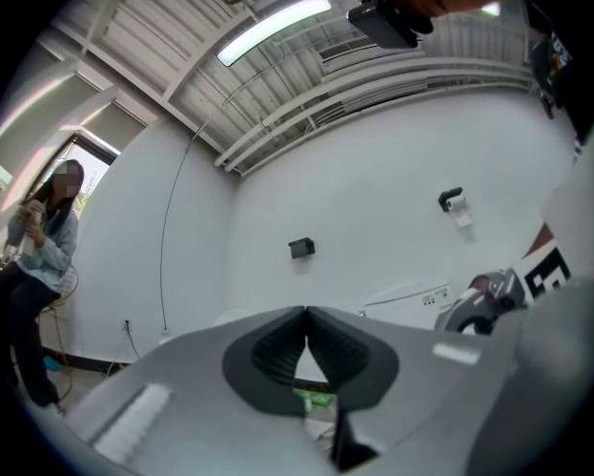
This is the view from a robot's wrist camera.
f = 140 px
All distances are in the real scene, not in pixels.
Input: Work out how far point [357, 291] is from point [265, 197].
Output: about 4.6 feet
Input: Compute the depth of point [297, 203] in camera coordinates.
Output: about 4.5 feet
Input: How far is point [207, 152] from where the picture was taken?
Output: about 5.8 feet
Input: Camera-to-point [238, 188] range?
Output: about 7.0 feet
